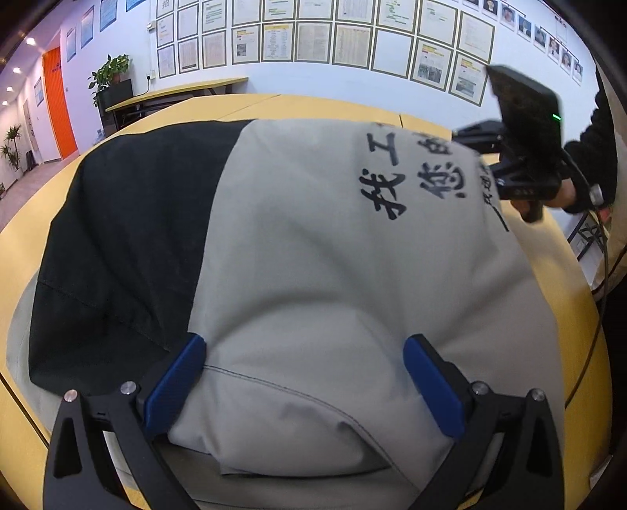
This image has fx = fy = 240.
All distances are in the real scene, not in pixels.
Could you work out the distance between the spot at (333, 65) and the spot at (442, 391)?
~1600mm
Could you work out the distance between the spot at (307, 74) and the spot at (287, 77)?
~134mm
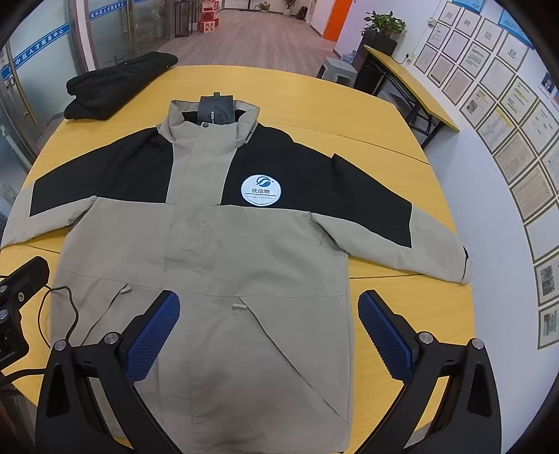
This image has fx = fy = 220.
Could you work out the distance between the spot at (282, 135) and the spot at (434, 272)?
~502mm
Could you work out the distance between the spot at (363, 75) and the spot at (358, 59)?
~291mm
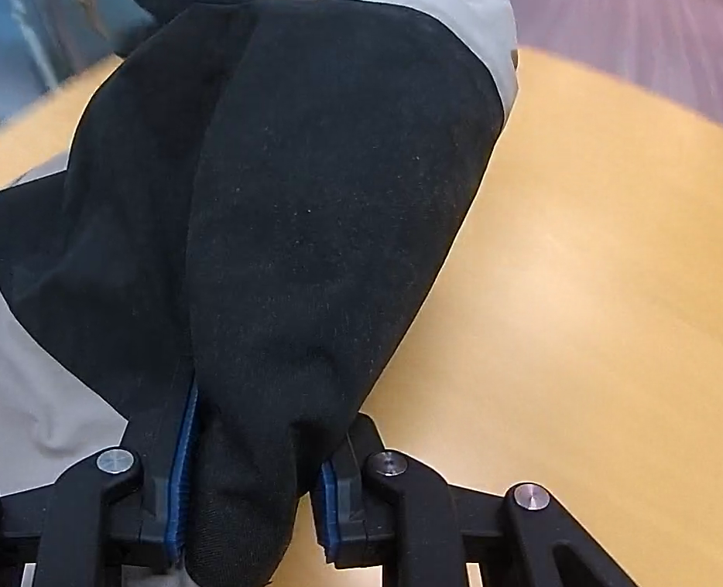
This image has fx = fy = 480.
Could you work out the distance between the spot at (434, 79) and the spot at (569, 447)?
~295mm
Could you work out the distance between the spot at (287, 498) and the spot at (421, 94)?
~94mm
